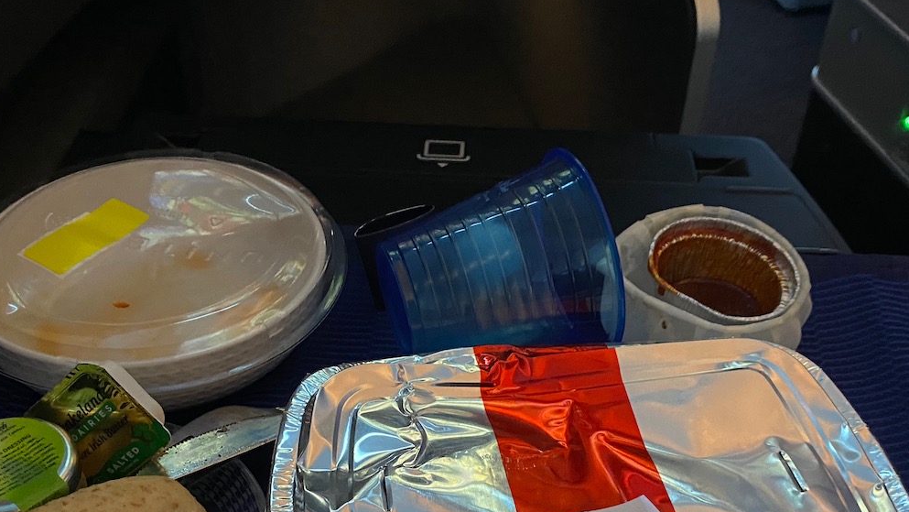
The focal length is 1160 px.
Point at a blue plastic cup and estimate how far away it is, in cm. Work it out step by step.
Pixel: (507, 266)
Edge pixels: (384, 293), (614, 244)
Span in pixels = √((614 - 384)² + (293 - 244)²) = 235 px
True span ≈ 8.7 cm
Depth = focal length × true span / span in pixels = 1160 × 8.7 / 235 = 42.9 cm
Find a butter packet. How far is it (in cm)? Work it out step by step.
Pixel: (106, 421)
Edge pixels: (59, 383), (154, 458)
Span in pixels = √((154 - 59)² + (458 - 383)²) = 121 px
True span ≈ 4.0 cm
Depth = focal length × true span / span in pixels = 1160 × 4.0 / 121 = 38.3 cm
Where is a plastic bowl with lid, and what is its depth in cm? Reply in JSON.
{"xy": [153, 276], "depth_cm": 45.1}
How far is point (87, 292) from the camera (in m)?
0.442
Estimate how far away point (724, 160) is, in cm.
57.9
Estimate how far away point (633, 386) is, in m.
0.385
